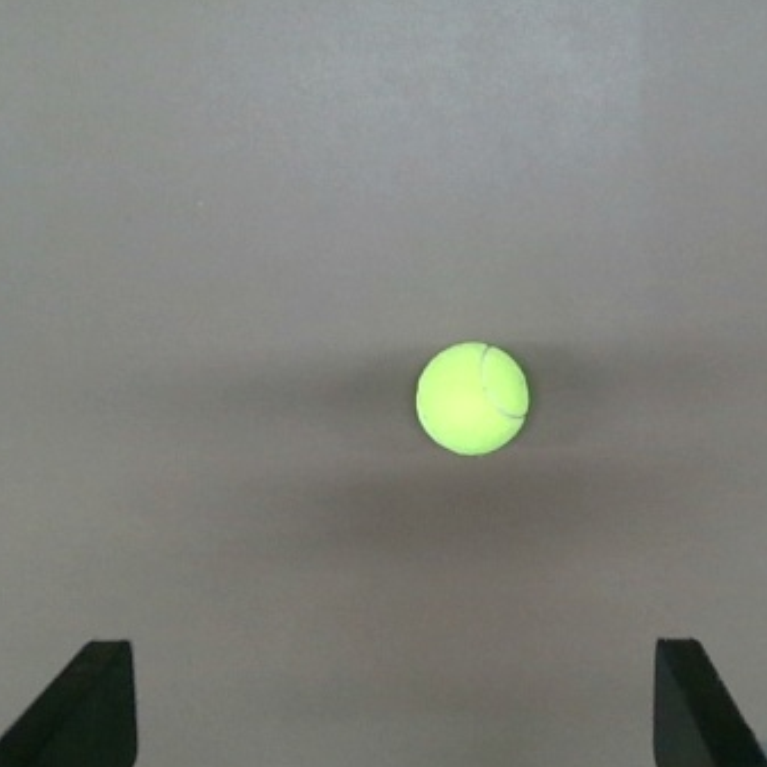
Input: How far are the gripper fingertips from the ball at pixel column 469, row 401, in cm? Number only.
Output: 32.3
